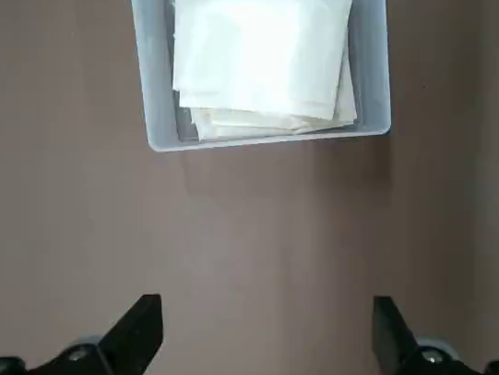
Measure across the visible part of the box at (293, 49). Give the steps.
Actual size ≈ 33.2 cm
Opposite edges: (138, 55), (386, 46)
Size in the image = √((386 − 138)² + (55 − 46)²) = 248 px
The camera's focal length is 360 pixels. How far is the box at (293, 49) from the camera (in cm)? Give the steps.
Depth = focal length × actual size / size in the image = 360 × 33.2 / 248 = 48.2 cm
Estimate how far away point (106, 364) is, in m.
0.099
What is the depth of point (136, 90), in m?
0.570
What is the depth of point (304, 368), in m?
0.622
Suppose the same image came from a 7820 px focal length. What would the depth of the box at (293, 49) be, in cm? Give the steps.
Depth = focal length × actual size / size in the image = 7820 × 33.2 / 248 = 1046.9 cm
